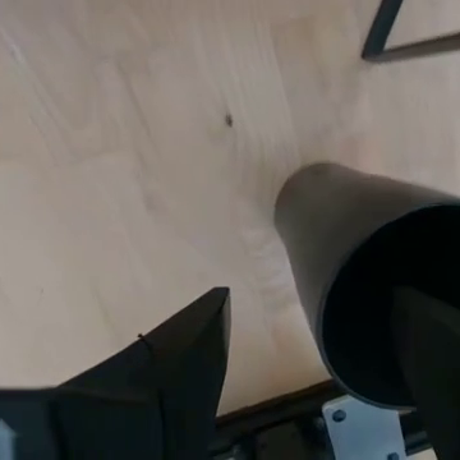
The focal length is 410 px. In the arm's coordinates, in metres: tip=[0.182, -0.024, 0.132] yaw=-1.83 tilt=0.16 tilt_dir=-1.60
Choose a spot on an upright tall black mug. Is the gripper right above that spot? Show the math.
Upright tall black mug: at (409, 276)
Where the gripper would land: (251, 188)
Gap right in the image ≈ 0.061 m
Gap up in the image ≈ -0.024 m
Image right, in the arm's axes = (cos(yaw), sin(yaw)) = (cos(-1.83), sin(-1.83)) = (-0.256, -0.967)
Image up, in the arm's axes = (-sin(yaw), cos(yaw)) = (0.967, -0.256)
Move = gap right × image right + gap up × image up = 0.061 × (-0.256, -0.967) + (-0.024) × (0.967, -0.256) = (-0.039, -0.053) m
New position = tip + move = (0.182, -0.024) + (-0.039, -0.053) = (0.143, -0.077) m
Distance to move = √((-0.039)² + (-0.053)²) = 0.066 m
Lined up (within 0.02 m)? 0.066 ≥ 0.02, so no
